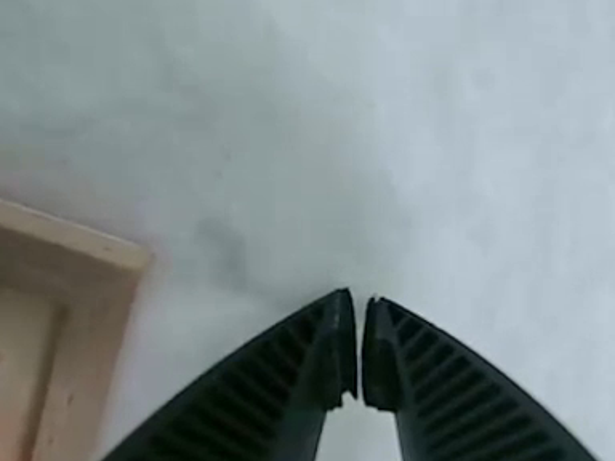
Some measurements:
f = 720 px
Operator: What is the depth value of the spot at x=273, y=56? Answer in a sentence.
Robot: The camera is 11.3 centimetres from the spot at x=273, y=56.
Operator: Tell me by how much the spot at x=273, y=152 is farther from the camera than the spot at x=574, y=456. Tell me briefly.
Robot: Something like 3.1 centimetres.
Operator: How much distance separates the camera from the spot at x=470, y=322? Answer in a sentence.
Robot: The camera is 12.6 centimetres from the spot at x=470, y=322.
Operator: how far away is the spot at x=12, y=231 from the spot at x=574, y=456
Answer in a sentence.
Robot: My estimate is 8.9 centimetres.
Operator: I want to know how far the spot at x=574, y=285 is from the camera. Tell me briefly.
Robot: 12.2 centimetres from the camera.
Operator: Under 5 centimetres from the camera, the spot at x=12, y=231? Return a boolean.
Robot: false
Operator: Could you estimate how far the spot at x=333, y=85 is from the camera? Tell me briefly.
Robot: About 11.3 centimetres from the camera.
